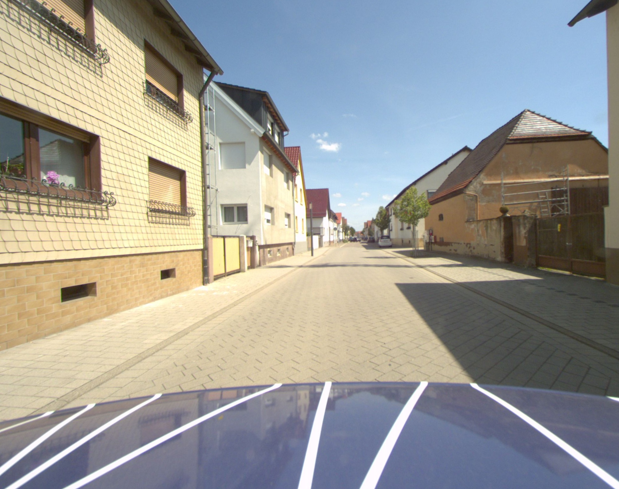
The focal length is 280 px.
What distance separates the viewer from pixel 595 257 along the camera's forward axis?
25.5 feet

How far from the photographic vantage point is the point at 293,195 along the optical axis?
23358 millimetres

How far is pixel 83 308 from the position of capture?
5504 millimetres

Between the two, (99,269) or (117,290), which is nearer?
(99,269)

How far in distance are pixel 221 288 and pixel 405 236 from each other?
31.0 meters

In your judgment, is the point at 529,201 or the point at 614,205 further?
the point at 529,201

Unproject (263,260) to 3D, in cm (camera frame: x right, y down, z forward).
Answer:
(-246, 89, 1578)

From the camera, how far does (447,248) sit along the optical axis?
795 inches

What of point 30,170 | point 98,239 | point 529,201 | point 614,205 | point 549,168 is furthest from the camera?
point 549,168

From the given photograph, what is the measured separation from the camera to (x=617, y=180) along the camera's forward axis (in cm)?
659

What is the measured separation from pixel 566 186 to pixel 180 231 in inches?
793

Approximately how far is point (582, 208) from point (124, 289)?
21703 mm

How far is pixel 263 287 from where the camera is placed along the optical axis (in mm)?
9947

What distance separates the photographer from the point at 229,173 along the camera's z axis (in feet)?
49.4

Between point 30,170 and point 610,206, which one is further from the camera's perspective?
point 610,206

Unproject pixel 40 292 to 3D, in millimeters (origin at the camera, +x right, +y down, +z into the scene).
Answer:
(-4190, 746, 4762)

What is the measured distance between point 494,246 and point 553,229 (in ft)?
12.6

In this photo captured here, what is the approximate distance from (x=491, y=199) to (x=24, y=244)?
19.3m

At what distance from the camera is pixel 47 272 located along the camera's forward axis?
4.88 metres

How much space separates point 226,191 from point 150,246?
27.9 ft

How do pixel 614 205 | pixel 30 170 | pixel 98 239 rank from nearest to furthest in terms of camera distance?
pixel 30 170 < pixel 98 239 < pixel 614 205

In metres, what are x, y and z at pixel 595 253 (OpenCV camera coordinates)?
(8.45, 0.28, 7.79)

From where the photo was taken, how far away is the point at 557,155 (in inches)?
607
